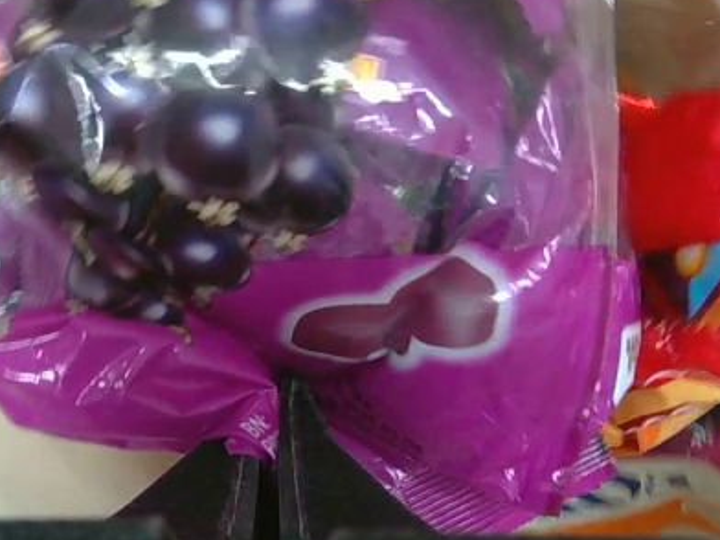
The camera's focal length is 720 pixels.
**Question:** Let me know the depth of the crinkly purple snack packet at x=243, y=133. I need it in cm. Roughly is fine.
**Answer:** Approximately 10 centimetres

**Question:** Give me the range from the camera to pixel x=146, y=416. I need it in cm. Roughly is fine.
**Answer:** Approximately 10 centimetres

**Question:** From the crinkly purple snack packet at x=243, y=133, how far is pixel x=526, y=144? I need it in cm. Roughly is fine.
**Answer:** Approximately 4 centimetres

